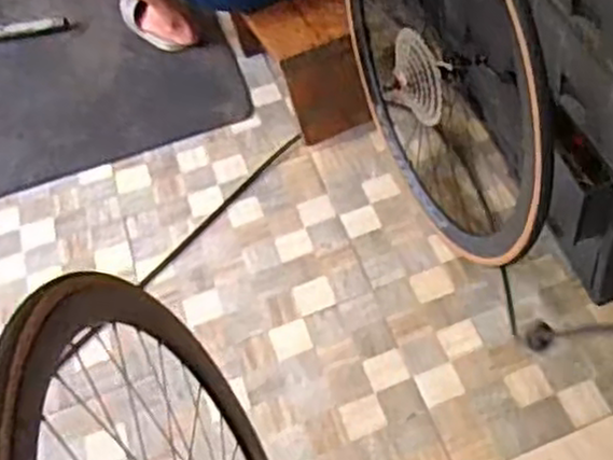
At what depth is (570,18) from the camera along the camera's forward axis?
3.579ft

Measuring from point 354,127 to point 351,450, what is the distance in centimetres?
71.3

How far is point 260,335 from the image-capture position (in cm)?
139.2

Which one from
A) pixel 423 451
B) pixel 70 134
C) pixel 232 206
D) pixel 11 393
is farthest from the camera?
pixel 70 134

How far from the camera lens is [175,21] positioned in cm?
191.8

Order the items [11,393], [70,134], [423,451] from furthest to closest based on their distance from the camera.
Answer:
[70,134] > [423,451] > [11,393]

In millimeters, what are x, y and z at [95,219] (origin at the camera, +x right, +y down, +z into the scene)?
(-408, -18, 1656)

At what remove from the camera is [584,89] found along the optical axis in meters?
1.116

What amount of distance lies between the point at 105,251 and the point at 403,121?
0.631m

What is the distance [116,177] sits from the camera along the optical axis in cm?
171.0

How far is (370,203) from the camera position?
5.035 feet

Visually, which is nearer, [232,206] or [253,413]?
[253,413]

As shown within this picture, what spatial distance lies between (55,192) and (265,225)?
465mm

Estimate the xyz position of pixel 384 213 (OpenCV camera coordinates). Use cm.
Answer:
(15.8, -3.1, 151.7)

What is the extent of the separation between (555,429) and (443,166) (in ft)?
1.665

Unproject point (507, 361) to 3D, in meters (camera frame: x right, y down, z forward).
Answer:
(0.335, 0.218, 1.237)

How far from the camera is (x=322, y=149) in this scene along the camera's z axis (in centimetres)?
164.3

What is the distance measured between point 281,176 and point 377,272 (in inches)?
12.67

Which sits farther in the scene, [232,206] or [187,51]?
[187,51]

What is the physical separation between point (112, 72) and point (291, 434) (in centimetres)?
104.8

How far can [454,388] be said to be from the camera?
4.053ft

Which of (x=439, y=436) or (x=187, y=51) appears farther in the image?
(x=187, y=51)

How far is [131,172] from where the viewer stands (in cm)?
170.9
